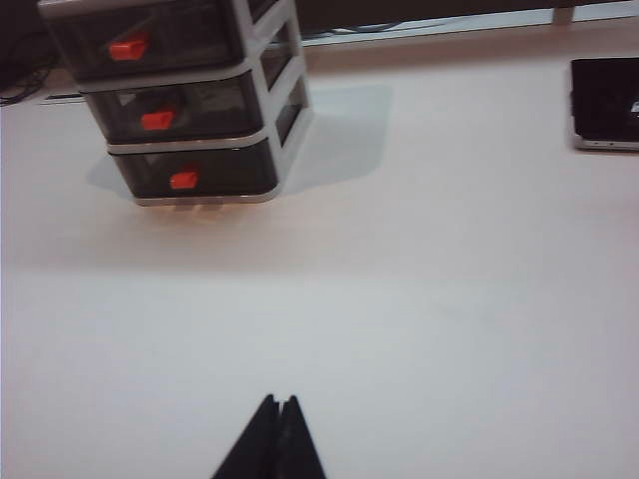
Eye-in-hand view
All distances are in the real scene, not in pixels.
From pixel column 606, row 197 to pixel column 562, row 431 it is 0.177 meters.
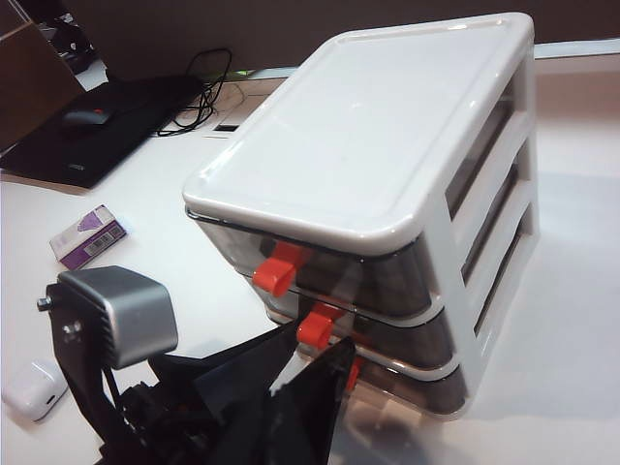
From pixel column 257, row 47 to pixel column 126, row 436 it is 0.606 meters.
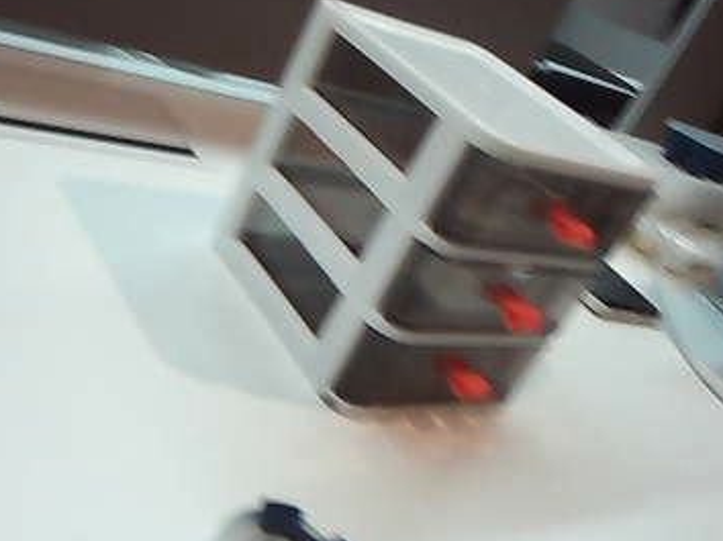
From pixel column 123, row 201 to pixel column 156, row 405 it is 0.191 meters.
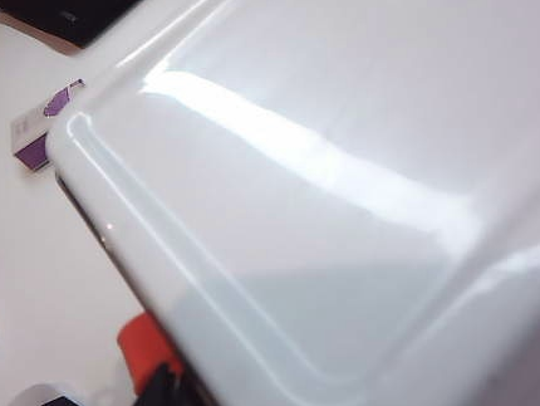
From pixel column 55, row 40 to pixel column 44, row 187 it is 0.288 meters.
